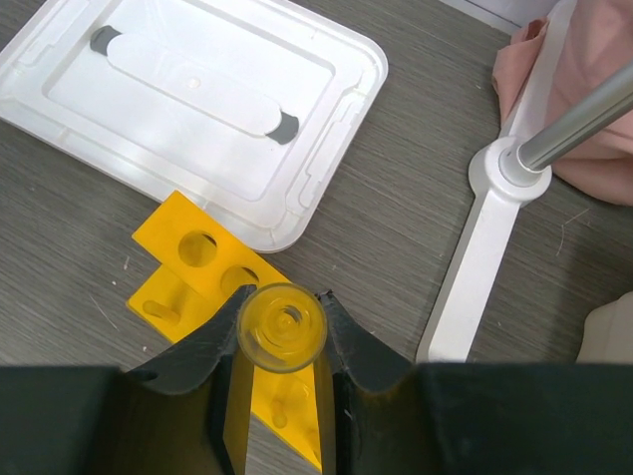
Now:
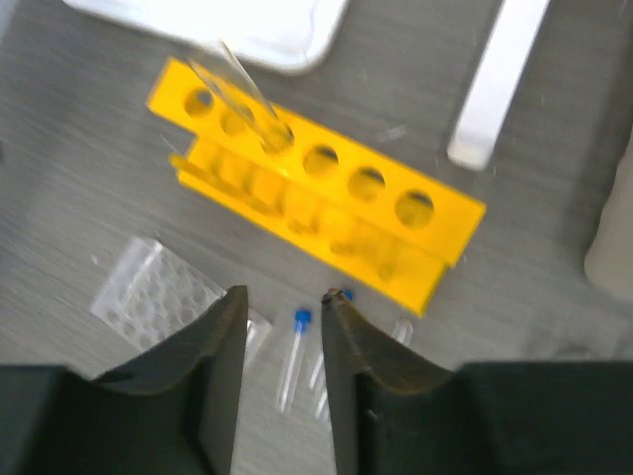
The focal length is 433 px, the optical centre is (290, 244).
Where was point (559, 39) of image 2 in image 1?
[513, 267]
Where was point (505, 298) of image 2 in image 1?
out of view
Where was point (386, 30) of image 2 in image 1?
[359, 224]
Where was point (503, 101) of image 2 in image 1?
[472, 326]
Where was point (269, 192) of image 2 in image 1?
hidden
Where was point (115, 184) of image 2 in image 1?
[11, 344]
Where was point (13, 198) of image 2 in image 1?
out of view
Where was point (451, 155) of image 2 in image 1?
hidden
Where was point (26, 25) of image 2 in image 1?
out of view
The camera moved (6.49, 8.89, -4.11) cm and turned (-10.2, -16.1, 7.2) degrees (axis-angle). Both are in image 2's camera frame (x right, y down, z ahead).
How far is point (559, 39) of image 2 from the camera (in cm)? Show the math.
Same point in image 1: (513, 267)
Lens distortion: small
With the camera's turn undone = (513, 267) rotated by (10.2, 16.1, -7.2) degrees = (700, 142)
Disparity in x = 700 - 559 = 141 px
Pixels from centre = 700 - 290 = 410 px
Depth = (focal length * move right - pixels from centre * move ahead) / disparity = (433 * 6.49 - 410 * (-4.11)) / 141 = (2810.17 - (-1685.1)) / 141 = 4495.27 / 141 = 31.9 cm
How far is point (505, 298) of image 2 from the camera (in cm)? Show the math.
Same point in image 1: out of view, so can't triangulate
Depth ~ 31.8 cm
